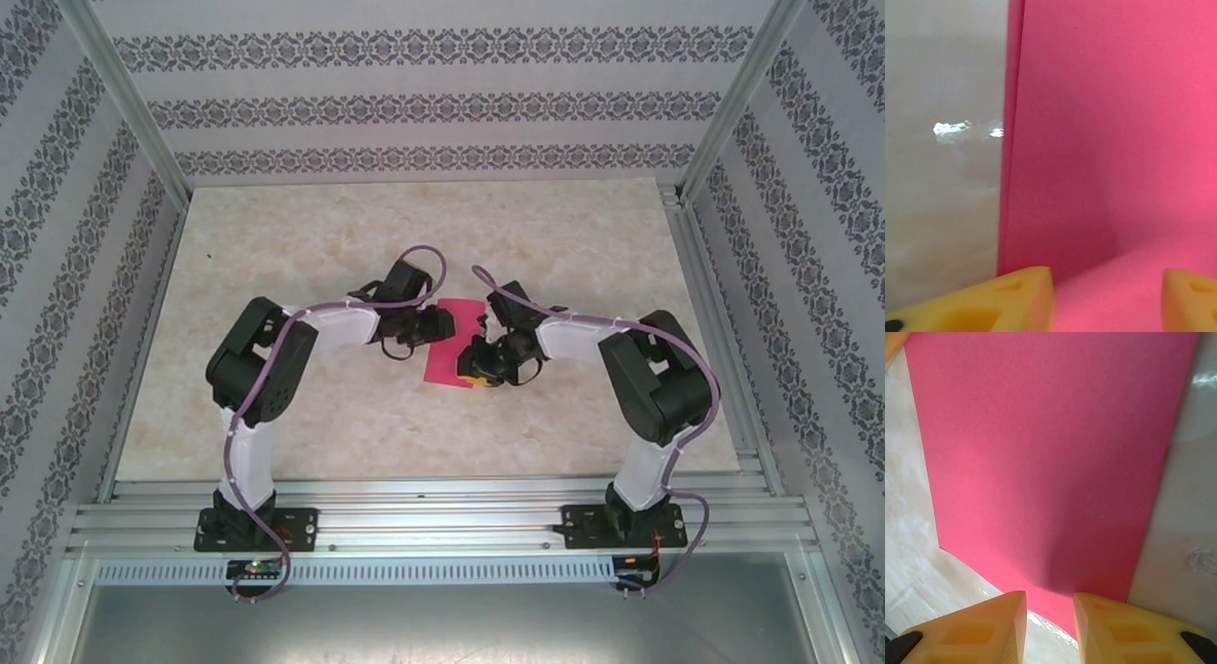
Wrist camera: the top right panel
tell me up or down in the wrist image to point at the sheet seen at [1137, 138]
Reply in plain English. It has to go up to point at the sheet seen at [1137, 138].
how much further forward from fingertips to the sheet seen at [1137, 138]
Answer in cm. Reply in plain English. Close to 2.4 cm.
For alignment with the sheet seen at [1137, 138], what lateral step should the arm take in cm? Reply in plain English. Close to 0.9 cm to the right.
